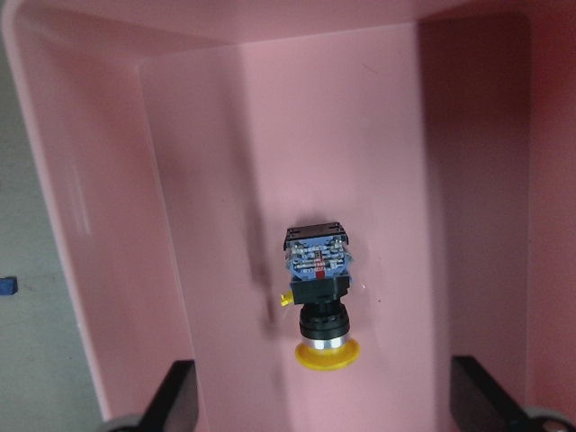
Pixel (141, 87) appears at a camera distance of 230 millimeters.
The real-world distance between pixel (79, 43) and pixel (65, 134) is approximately 42 millimeters.
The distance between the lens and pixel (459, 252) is 256 millimeters.
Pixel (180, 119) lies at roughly 235 millimeters from the camera.
